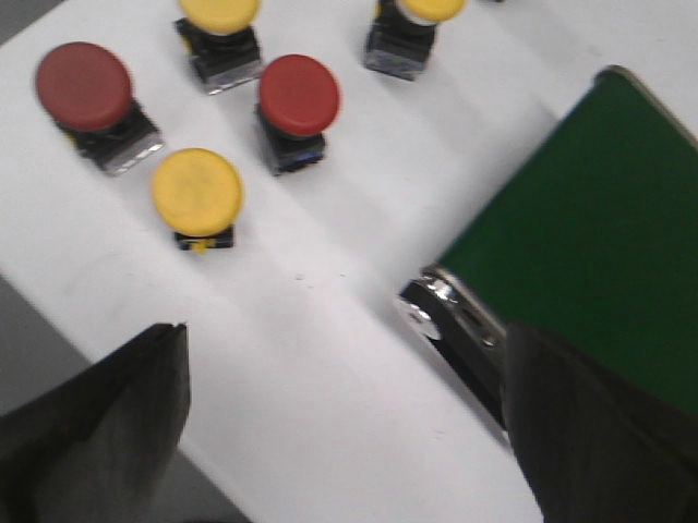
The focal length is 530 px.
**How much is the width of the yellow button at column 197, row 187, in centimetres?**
3.8 cm

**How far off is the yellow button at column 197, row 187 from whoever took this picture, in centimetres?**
22.8 cm

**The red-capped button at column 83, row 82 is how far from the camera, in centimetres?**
22.5 cm

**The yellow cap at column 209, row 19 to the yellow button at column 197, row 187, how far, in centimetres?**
7.8 cm

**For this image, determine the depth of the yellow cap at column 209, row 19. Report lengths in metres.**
0.241 m

